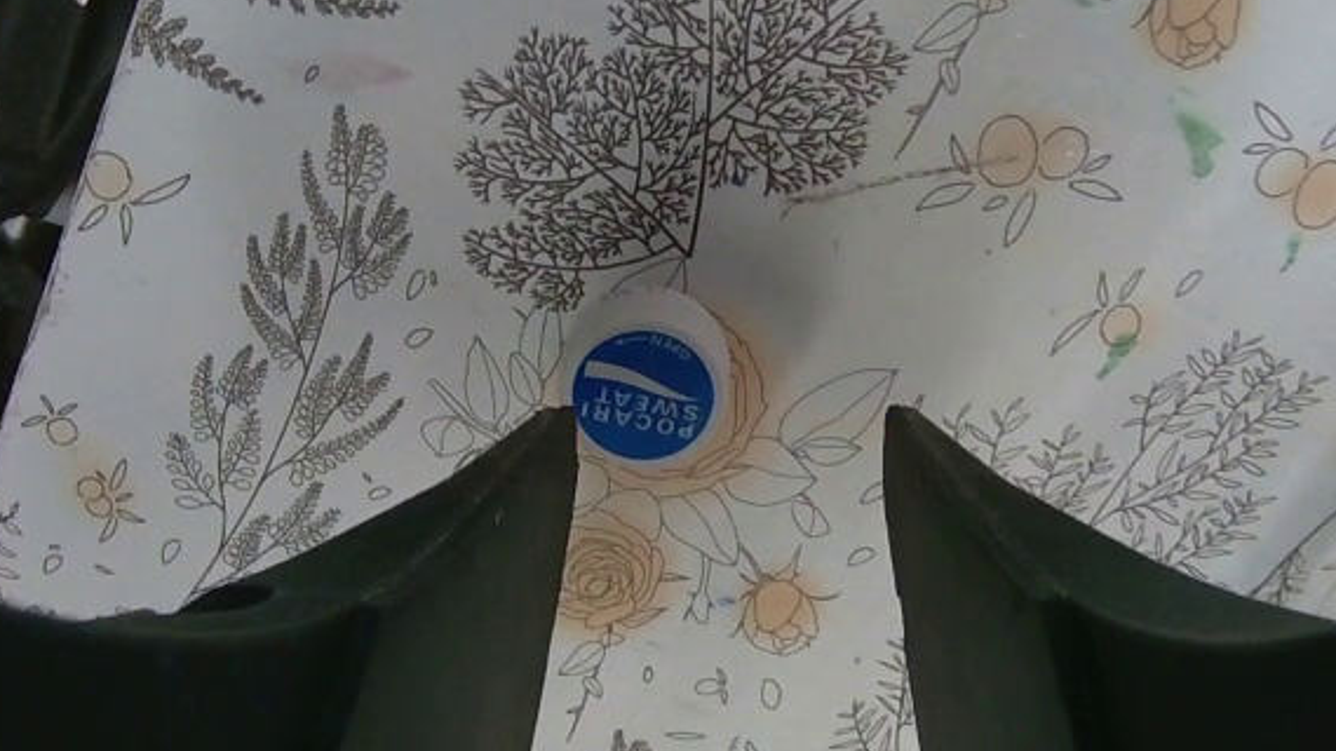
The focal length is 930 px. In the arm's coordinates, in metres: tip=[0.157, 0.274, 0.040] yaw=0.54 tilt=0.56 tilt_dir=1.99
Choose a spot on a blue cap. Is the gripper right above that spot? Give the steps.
Blue cap: at (649, 386)
Where the gripper would land: (722, 399)
Error right in the image ≈ -0.013 m
Error up in the image ≈ 0.003 m
Image right, in the arm's axes = (cos(yaw), sin(yaw)) = (cos(0.54), sin(0.54)) = (0.858, 0.514)
Image up, in the arm's axes = (-sin(yaw), cos(yaw)) = (-0.514, 0.858)
Move = error right · image right + error up · image up = -0.013 · (0.858, 0.514) + 0.003 · (-0.514, 0.858) = (-0.013, -0.004) m
New position = tip + move = (0.157, 0.274) + (-0.013, -0.004) = (0.144, 0.270) m
Length of the move = √((-0.013)² + (-0.004)²) = 0.014 m
Lined up (within 0.02 m)? 0.014 < 0.02, so yes
